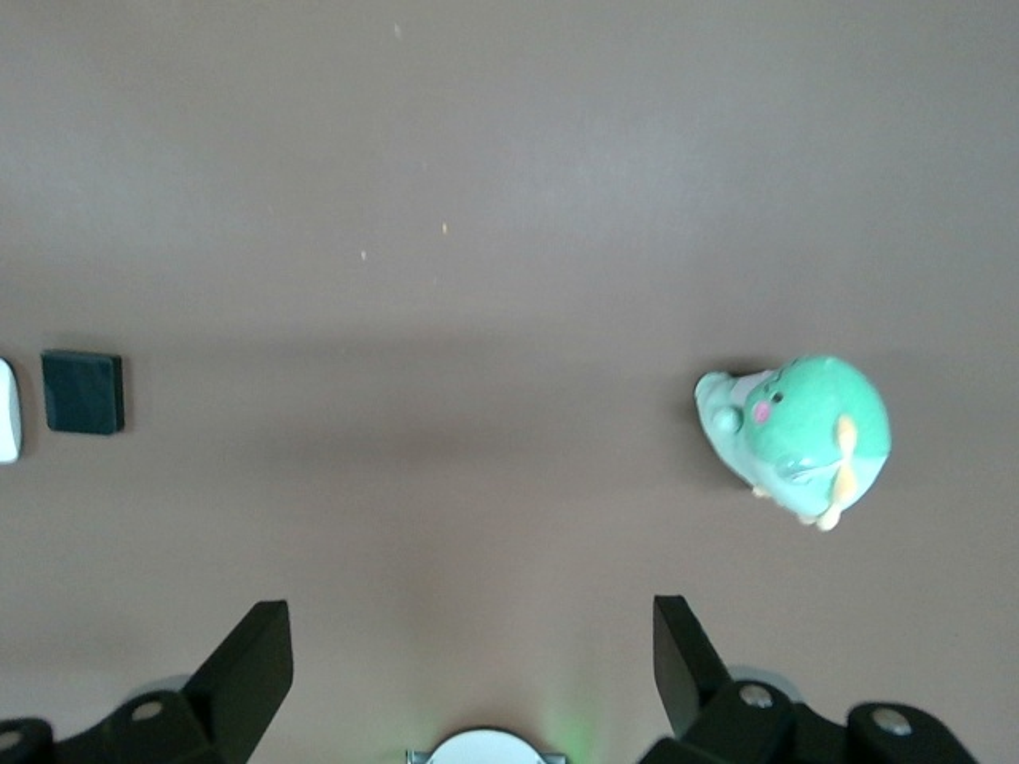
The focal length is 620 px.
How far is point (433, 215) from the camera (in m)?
0.586
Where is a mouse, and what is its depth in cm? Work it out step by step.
Pixel: (5, 411)
Opposite edges: (11, 365), (11, 462)
Apparent size = 462 - 365 = 97 px
Physical size ~ 10.3 cm
Distance = focal length * physical size / apparent size = 620 * 10.3 / 97 = 65.8 cm
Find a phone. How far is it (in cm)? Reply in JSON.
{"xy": [83, 392], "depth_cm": 62.2}
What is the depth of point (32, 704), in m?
0.727
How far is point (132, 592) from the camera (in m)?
0.689
